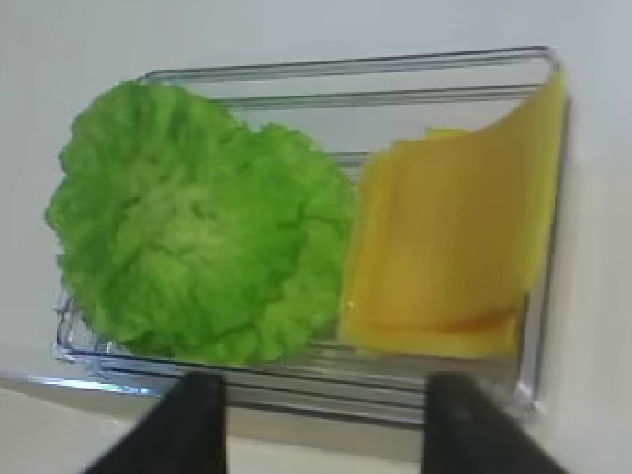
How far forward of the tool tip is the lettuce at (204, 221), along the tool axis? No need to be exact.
I'd say 26 cm.
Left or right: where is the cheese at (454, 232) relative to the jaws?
Going by the photo, right.
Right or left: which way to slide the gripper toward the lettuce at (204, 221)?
Left!
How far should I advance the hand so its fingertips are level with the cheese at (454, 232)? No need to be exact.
The cheese at (454, 232) is 21 cm ahead.
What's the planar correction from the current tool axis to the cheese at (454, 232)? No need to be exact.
In the gripper frame, pointing the fingers straight at the cheese at (454, 232) calls for a shift of 5 cm to the right and 5 cm down.
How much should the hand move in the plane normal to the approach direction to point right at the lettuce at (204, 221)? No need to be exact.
It's 5 cm to the left and 6 cm down in the gripper's frame.
